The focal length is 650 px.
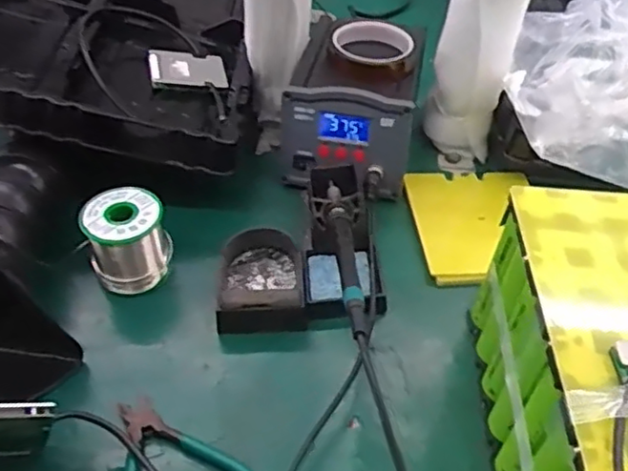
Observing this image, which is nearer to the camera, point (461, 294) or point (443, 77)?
point (461, 294)

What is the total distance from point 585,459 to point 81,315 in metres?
0.407

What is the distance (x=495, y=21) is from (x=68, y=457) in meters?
0.521

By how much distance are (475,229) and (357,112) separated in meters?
0.162

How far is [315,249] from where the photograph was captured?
0.604 metres

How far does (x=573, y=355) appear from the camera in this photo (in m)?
0.380

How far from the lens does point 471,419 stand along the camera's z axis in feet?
1.654

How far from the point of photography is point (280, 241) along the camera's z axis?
24.15 inches

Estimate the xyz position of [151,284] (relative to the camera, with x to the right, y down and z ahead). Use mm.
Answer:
(-146, 44, 585)

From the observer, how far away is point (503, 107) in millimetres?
691

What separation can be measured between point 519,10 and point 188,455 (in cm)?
48.4

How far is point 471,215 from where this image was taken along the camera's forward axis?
65.6 cm

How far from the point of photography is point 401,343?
0.559 metres

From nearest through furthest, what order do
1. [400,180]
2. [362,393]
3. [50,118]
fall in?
[362,393] → [50,118] → [400,180]

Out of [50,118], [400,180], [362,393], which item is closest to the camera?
[362,393]

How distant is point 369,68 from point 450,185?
0.491ft

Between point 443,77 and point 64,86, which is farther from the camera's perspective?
point 443,77

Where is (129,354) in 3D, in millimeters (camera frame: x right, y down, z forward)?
(-156, 100, 551)

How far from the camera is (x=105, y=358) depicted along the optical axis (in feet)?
1.787

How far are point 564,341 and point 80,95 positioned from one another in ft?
1.507

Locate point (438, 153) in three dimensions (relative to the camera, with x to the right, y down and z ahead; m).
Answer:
(0.140, -0.093, 0.733)

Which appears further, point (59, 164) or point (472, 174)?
point (472, 174)

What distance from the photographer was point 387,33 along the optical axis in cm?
68.1
